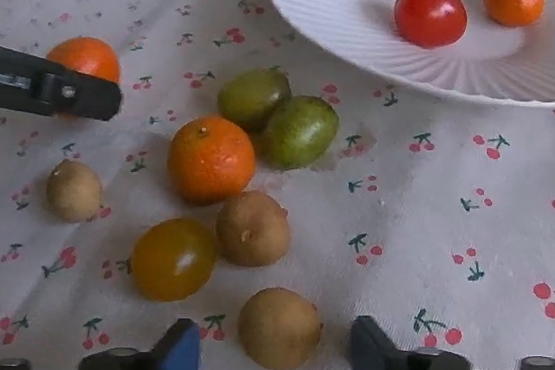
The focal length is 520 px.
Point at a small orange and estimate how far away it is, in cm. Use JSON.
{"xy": [209, 162], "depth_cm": 20.3}
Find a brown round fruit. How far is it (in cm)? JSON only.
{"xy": [278, 324], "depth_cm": 15.8}
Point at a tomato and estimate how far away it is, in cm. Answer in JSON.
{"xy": [428, 14], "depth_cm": 23.3}
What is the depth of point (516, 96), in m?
0.183
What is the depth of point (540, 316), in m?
0.163
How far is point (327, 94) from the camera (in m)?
0.248
